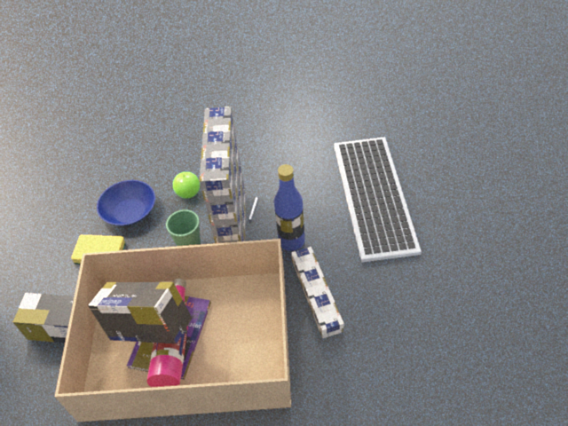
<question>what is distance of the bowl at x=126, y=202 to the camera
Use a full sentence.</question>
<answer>The distance between the lens and the bowl at x=126, y=202 is 147 centimeters.</answer>
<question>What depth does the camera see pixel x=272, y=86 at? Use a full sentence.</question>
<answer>The distance from the camera to pixel x=272, y=86 is 171 centimeters.</answer>
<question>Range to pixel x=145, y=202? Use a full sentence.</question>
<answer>By my estimate, pixel x=145, y=202 is 146 centimeters from the camera.</answer>
